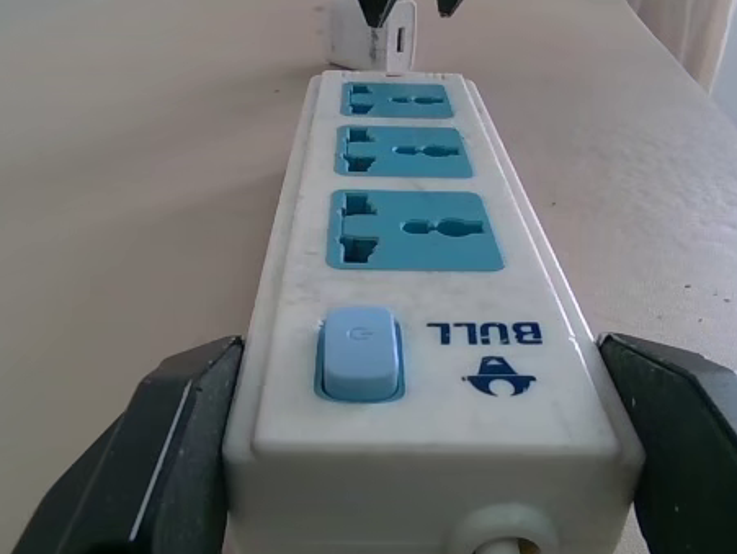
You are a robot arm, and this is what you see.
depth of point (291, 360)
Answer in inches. Point (291, 360) sits about 3.7 inches away.
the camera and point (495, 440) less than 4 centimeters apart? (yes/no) No.
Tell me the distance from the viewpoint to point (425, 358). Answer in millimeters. The camera is 95 millimeters from point (425, 358).
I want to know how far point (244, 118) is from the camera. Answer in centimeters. It's roughly 28.4 centimeters from the lens.
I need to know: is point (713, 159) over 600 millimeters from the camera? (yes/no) No.
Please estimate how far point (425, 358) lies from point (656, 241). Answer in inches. Around 5.4 inches, point to point.
